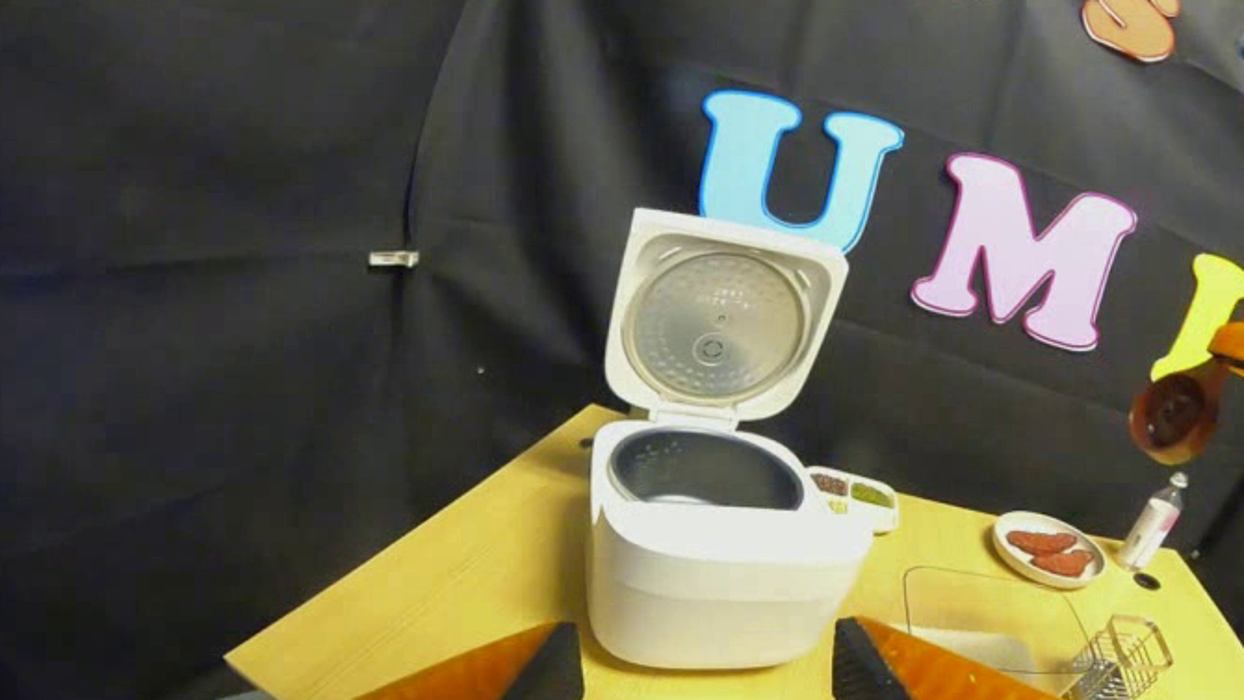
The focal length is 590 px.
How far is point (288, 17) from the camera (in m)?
0.535
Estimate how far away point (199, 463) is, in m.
0.602
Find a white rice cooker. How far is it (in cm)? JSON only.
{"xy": [728, 546], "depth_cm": 42.1}
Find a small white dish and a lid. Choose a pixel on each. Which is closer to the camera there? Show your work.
Small white dish: pixel (1009, 522), depth: about 85.4 cm
Lid: pixel (728, 286), depth: about 62.6 cm
Compare the depths: 62.6 < 85.4
Closer: lid
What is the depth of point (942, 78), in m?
0.832
